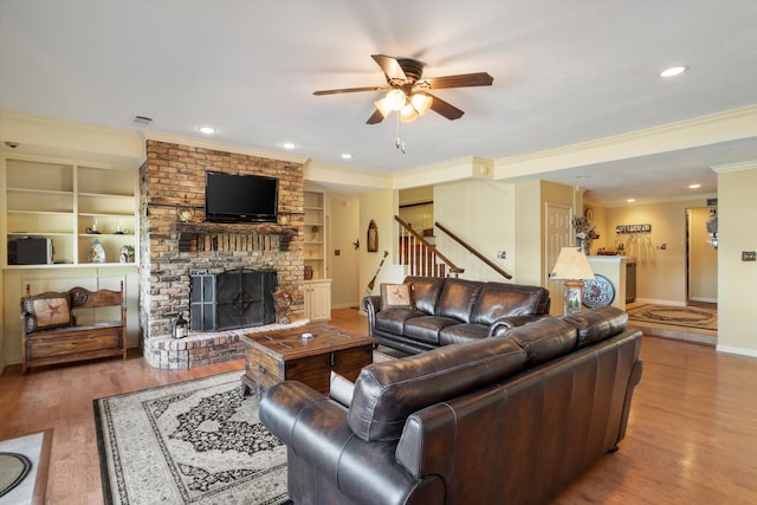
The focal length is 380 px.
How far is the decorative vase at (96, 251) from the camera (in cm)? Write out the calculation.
Edges: (96, 238), (96, 263)
Physical size ≈ 31.2 cm
Size in the image = 263 − 238 = 25 px
Distance from the camera = focal length × physical size / size in the image = 380 × 31.2 / 25 = 474.2 cm
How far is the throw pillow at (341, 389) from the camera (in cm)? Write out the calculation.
Edges: (332, 371), (347, 408)
Physical size ≈ 18.6 cm
Size in the image = √((347 − 332)² + (408 − 371)²) = 40 px
Distance from the camera = focal length × physical size / size in the image = 380 × 18.6 / 40 = 176.7 cm
